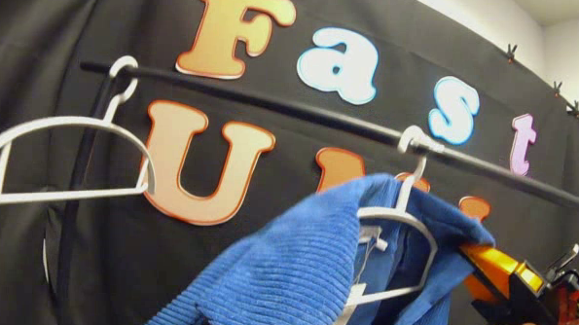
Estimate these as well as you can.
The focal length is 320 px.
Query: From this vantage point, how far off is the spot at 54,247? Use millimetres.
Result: 672mm
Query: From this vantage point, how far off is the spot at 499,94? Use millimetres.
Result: 868mm
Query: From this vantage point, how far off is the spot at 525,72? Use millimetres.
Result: 840mm
